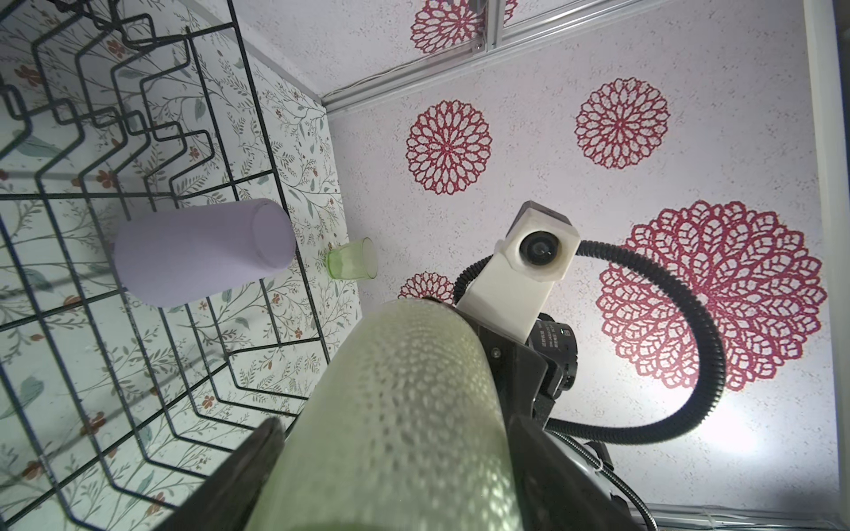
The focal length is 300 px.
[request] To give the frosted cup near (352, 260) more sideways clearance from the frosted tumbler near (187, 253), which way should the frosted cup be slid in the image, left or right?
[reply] Right
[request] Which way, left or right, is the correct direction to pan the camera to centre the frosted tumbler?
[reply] Left
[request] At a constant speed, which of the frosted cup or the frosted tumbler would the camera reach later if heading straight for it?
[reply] The frosted cup
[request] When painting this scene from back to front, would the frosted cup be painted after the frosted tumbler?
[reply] No
